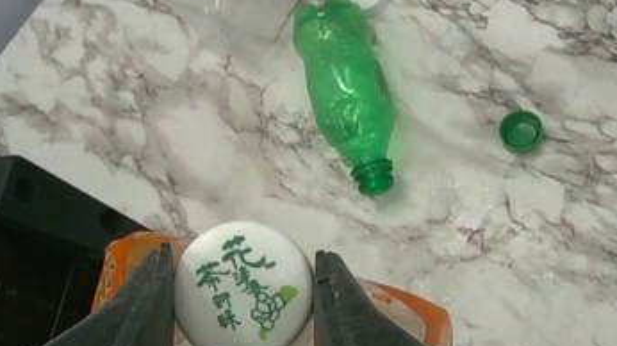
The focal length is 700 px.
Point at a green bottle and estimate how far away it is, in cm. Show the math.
Position in the image: (343, 91)
Edges: (321, 5), (380, 194)
Apparent size = √((380 - 321)² + (194 - 5)²) = 198 px
Physical size ≈ 15.3 cm
Depth = focal length × physical size / apparent size = 700 × 15.3 / 198 = 54.1 cm
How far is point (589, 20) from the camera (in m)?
0.52
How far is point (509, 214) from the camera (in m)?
0.50
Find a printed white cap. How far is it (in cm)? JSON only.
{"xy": [245, 284], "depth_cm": 14.0}
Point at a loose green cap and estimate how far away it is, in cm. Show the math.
Position in the image: (523, 129)
Edges: (522, 109), (522, 154)
Apparent size = 154 - 109 = 45 px
Physical size ≈ 3.3 cm
Depth = focal length × physical size / apparent size = 700 × 3.3 / 45 = 51.3 cm
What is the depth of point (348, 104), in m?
0.51
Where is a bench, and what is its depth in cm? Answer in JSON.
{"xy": [560, 279], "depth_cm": 47.2}
